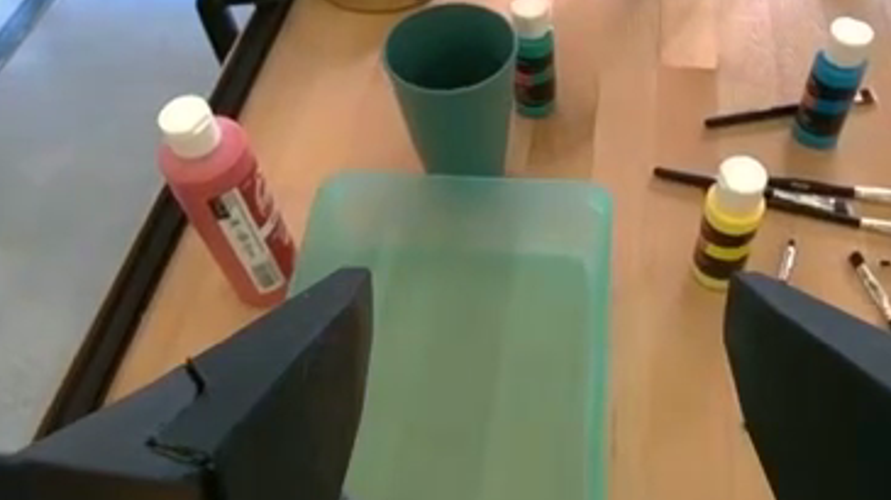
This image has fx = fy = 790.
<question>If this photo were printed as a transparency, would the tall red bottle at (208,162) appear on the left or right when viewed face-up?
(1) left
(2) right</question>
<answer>1</answer>
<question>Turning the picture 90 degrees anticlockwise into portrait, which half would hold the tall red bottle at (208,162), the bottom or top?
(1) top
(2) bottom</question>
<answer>2</answer>
